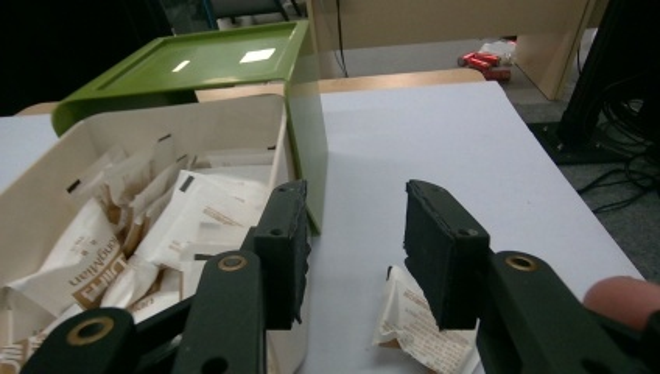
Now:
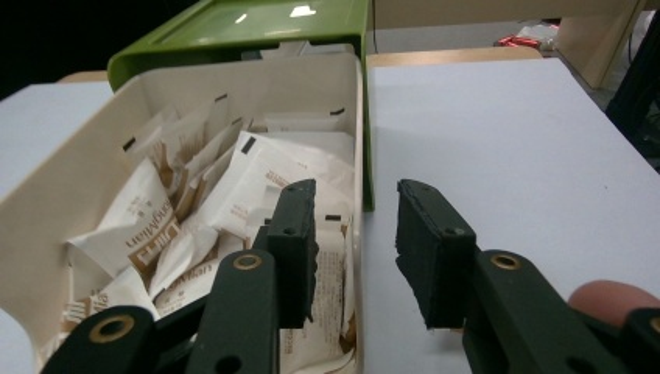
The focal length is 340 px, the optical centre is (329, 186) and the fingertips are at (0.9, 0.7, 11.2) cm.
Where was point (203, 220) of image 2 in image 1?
[143, 256]
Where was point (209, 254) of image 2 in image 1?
[152, 287]
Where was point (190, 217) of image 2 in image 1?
[135, 252]
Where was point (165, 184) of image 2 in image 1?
[113, 221]
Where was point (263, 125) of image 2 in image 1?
[207, 161]
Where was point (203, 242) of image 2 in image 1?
[144, 277]
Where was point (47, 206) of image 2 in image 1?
out of view
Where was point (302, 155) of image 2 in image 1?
[240, 189]
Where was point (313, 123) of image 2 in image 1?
[252, 158]
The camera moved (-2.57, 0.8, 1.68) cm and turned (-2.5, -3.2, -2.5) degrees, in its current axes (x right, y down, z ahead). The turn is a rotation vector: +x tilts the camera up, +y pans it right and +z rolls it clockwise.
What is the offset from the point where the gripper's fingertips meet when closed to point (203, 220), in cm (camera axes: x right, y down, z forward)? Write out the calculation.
Match in image 1: (143, 256)
Lens distortion: small
With the camera's turn undone = (143, 256) rotated by (2.5, 3.2, 2.5) degrees = (166, 231)
Parallax in x = 166 - 203 = -37 px
Pixels from centre = 166 - 329 = -163 px
Depth = (focal length * move right - pixels from centre * move ahead) / parallax = (340 * (-2.57) - (-163) * 1.68) / (-37) = (-873.8 - (-273.84)) / (-37) = -599.96 / (-37) = 16.2 cm
Right of the camera = (x - centre x) * depth / focal length = (203 - 329) * 16.2 / 340 = -6.0 cm
Down from the camera = (y - centre y) * depth / focal length = (220 - 186) * 16.2 / 340 = 1.6 cm
Offset = (right, down, depth) - fingertips = (-6.0, 1.6, 16.2) - (0.9, 0.7, 11.2) = (-6.9, 0.9, 5.0) cm
Between the fingers? no
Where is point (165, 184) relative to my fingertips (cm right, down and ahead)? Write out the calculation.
Match in image 1: (113, 221)
Lens distortion: small
With the camera's turn undone = (113, 221) rotated by (2.5, 3.2, 2.5) degrees = (138, 196)
Parallax in x = 138 - 165 = -27 px
Pixels from centre = 138 - 329 = -191 px
Depth = (focal length * move right - pixels from centre * move ahead) / parallax = (340 * (-2.57) - (-191) * 1.68) / (-27) = (-873.8 - (-320.88)) / (-27) = -552.92 / (-27) = 20.5 cm
Right of the camera = (x - centre x) * depth / focal length = (165 - 329) * 20.5 / 340 = -9.9 cm
Down from the camera = (y - centre y) * depth / focal length = (184 - 186) * 20.5 / 340 = -0.1 cm
Offset = (right, down, depth) - fingertips = (-9.9, -0.1, 20.5) - (0.9, 0.7, 11.2) = (-10.8, -0.8, 9.3) cm
Between the fingers? no
